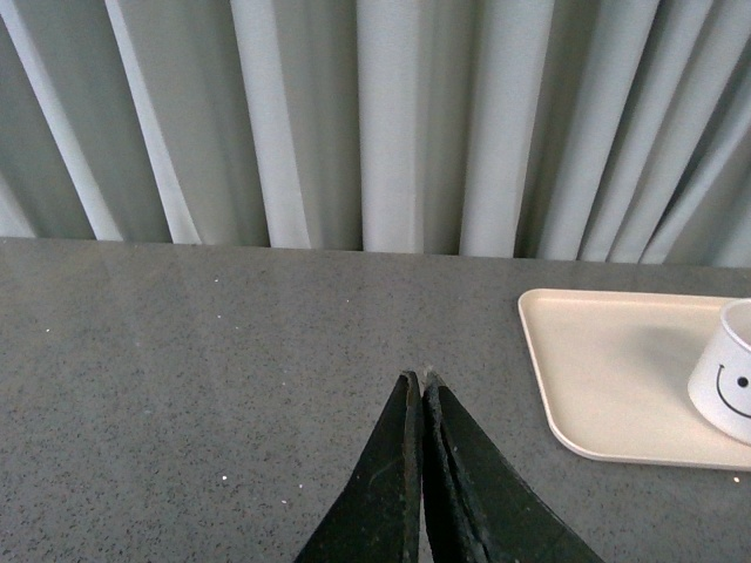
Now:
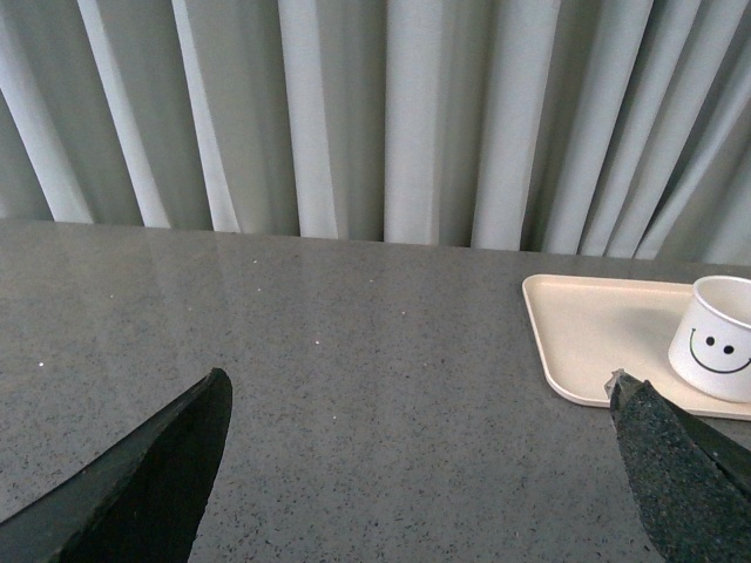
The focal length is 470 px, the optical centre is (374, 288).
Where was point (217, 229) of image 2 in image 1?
[176, 240]
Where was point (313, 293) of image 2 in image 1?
[281, 319]
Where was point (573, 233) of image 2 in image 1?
[573, 237]
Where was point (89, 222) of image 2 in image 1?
[31, 236]
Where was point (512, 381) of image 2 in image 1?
[509, 429]
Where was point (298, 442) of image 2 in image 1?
[255, 524]
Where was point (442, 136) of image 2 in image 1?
[424, 133]
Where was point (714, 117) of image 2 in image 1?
[733, 106]
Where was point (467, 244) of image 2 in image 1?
[455, 251]
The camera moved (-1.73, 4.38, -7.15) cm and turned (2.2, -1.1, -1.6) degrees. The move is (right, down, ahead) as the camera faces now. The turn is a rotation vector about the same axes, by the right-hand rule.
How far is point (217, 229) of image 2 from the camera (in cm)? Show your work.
Same point in image 1: (176, 240)
Lens distortion: small
Corrected for the turn = (176, 240) rotated by (-2.2, 1.1, 1.6) degrees = (188, 253)
Shift in x = 188 - 217 = -29 px
Pixels from centre = 188 - 374 = -186 px
Depth = (focal length * move right - pixels from centre * move ahead) / shift = (470 * (-1.73) - (-186) * (-7.15)) / (-29) = (-813.1 - 1329.9) / (-29) = -2143 / (-29) = 73.9 cm
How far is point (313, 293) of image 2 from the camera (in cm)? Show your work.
Same point in image 1: (281, 319)
Lens distortion: small
Corrected for the turn = (281, 319) rotated by (-2.2, 1.1, 1.6) degrees = (289, 335)
Shift in y = 335 - 293 = 42 px
Pixels from centre = 335 - 288 = 47 px
Depth = (focal length * move down - pixels from centre * move ahead) / shift = (470 * 4.38 - 47 * (-7.15)) / 42 = (2058.6 - (-336.05)) / 42 = 2394.65 / 42 = 57.0 cm
